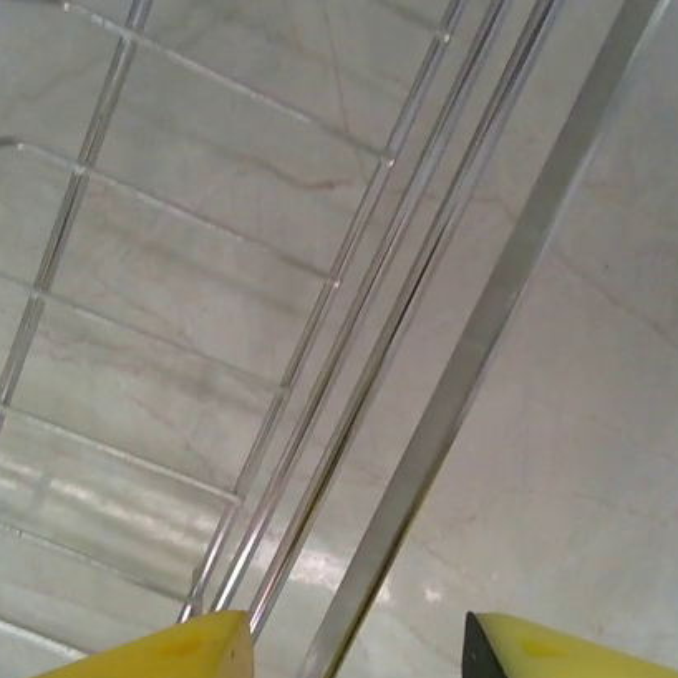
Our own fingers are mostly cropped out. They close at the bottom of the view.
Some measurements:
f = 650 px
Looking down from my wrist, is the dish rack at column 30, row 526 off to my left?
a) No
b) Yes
b
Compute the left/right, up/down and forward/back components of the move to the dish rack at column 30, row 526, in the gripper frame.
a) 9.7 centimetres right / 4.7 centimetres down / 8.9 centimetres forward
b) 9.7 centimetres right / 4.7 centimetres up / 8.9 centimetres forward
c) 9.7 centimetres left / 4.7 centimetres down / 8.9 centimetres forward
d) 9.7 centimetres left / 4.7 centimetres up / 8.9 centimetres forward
c
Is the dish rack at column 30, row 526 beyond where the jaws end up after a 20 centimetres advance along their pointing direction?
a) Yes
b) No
b
